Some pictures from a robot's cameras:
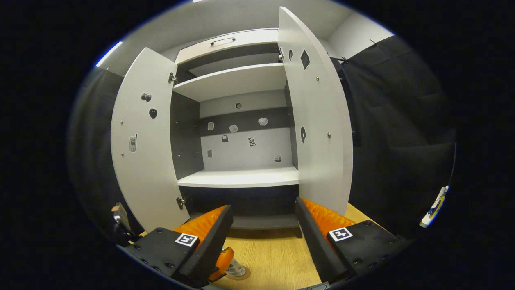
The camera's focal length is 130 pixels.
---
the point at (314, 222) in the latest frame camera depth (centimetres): 8.6
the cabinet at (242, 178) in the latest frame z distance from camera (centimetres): 50.1
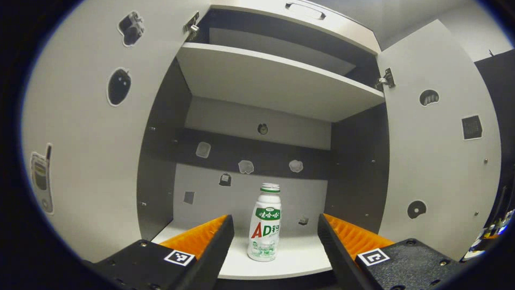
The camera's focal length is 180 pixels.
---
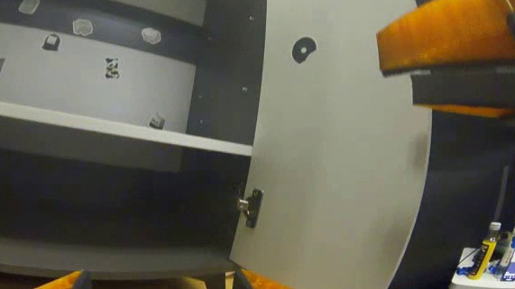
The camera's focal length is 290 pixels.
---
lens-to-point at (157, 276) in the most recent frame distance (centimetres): 34.1
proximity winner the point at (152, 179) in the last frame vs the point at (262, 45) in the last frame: point at (262, 45) in the last frame
